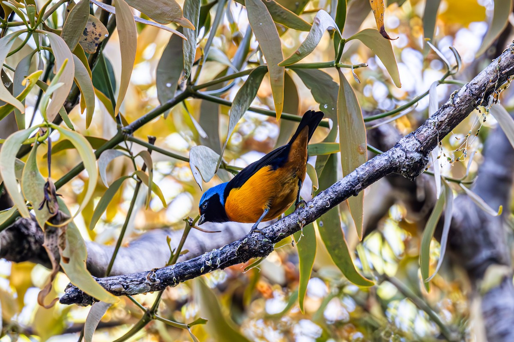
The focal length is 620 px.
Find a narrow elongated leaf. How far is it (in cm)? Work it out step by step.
Pixel: (351, 144)
Endpoints: (340, 70), (360, 239)
Span in pixels = √((360 − 340)² + (239 − 70)²) = 170 px
True span ≈ 9.5 cm
Depth = focal length × true span ÷ span in pixels = 620 × 9.5 ÷ 170 = 34.6 cm
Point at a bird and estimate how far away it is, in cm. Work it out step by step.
Pixel: (264, 183)
Endpoints: (198, 224), (323, 114)
Span in pixels = √((323 − 198)² + (224 − 114)²) = 167 px
True span ≈ 11.1 cm
Depth = focal length × true span ÷ span in pixels = 620 × 11.1 ÷ 167 = 41.2 cm
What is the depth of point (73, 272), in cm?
27.3
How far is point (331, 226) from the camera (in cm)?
38.7
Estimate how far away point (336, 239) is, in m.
0.388
